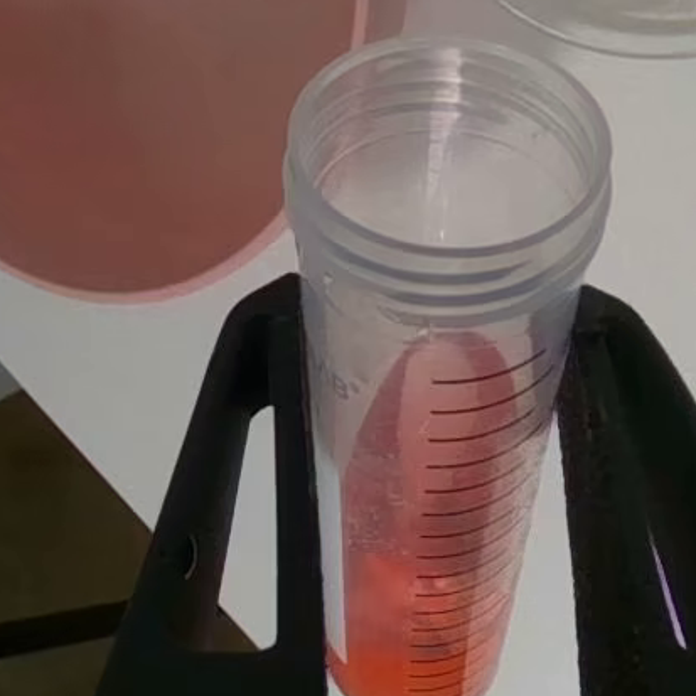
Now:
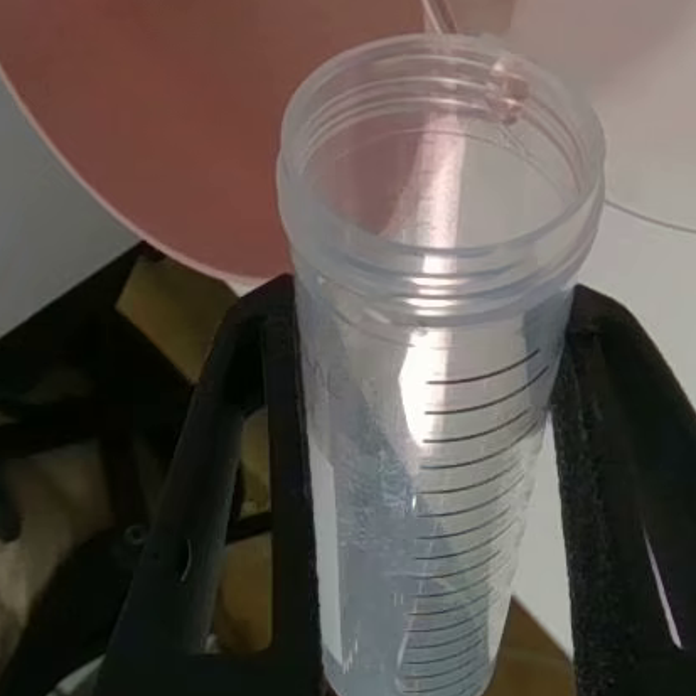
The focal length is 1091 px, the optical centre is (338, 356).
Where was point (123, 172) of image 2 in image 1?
out of view
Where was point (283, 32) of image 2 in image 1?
[155, 97]
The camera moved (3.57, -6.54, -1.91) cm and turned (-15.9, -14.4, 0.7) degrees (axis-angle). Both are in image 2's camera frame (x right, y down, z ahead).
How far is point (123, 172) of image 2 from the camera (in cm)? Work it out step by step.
In image 1: out of view, so can't triangulate
Depth by eye ≈ 28.6 cm
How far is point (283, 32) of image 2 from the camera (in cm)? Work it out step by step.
In image 1: (155, 97)
Lens distortion: small
With the camera's turn undone = (155, 97) rotated by (15.9, 14.4, -0.7) degrees = (422, -250)
Parallax in y = -250 - 32 = -282 px
Pixels from centre = -250 - 356 = -606 px
Depth = (focal length · move down - pixels from centre · move ahead) / parallax = (1091 · (-6.54) - (-606) · (-1.91)) / (-282) = (-7135.14 - 1157.46) / (-282) = -8292.6 / (-282) = 29.4 cm
